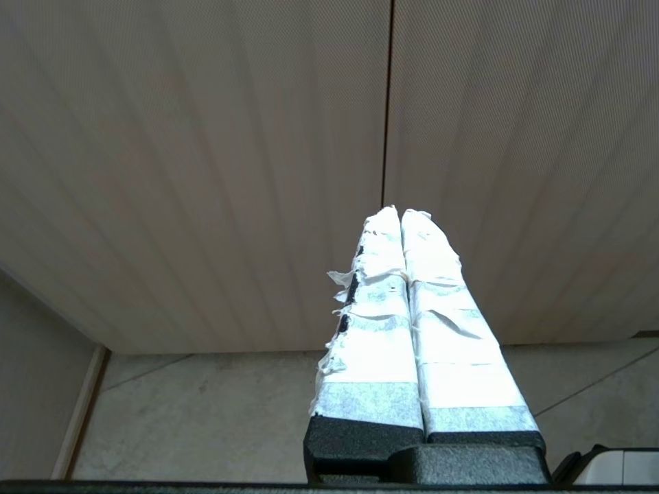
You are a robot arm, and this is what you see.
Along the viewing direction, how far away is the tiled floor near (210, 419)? 748 mm
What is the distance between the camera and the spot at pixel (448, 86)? 314 mm
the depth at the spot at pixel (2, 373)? 601 mm
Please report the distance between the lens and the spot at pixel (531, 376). 747 mm
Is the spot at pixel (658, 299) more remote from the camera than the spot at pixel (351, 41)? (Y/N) Y
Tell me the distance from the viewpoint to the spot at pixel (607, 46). 284 mm
